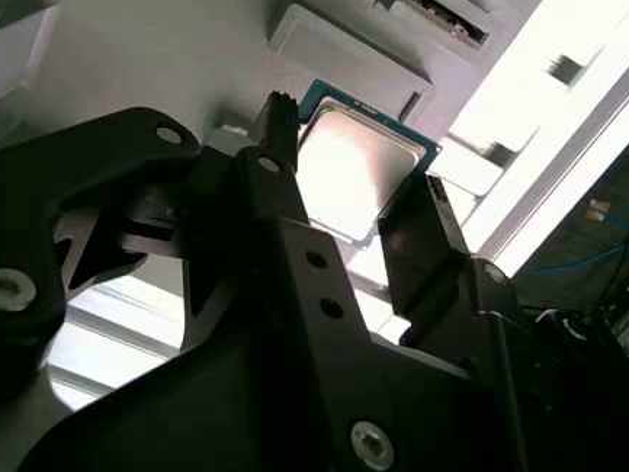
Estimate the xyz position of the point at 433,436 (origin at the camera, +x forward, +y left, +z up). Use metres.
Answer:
(0.077, -0.016, -0.026)

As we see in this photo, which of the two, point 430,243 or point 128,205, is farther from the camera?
point 430,243

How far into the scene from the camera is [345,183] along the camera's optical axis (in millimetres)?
154

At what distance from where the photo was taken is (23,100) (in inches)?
8.11

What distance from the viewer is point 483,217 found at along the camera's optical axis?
246 mm

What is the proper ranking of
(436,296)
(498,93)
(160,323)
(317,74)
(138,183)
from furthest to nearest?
(160,323) > (498,93) > (317,74) > (436,296) > (138,183)

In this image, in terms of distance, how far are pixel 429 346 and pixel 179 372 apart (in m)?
0.06

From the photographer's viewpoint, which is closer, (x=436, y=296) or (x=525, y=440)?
(x=525, y=440)

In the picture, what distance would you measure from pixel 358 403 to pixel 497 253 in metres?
0.20

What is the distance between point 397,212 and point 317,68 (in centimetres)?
6.5

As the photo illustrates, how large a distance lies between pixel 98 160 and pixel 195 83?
0.385 feet

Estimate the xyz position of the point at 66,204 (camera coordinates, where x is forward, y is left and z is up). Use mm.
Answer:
(85, 37, 5)

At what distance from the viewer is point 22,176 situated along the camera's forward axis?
8.4cm

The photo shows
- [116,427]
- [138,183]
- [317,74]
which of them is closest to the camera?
[116,427]

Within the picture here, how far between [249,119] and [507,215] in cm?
11.7

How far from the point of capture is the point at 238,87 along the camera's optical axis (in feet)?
0.67

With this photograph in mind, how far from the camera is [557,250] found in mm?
1273

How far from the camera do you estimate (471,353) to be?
0.332 ft

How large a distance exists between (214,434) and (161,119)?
6.8cm

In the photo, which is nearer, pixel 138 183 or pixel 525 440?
pixel 525 440

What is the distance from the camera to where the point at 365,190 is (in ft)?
0.51

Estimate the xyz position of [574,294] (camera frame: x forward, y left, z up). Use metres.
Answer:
(1.330, -0.597, -0.132)

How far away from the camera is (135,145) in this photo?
102 millimetres
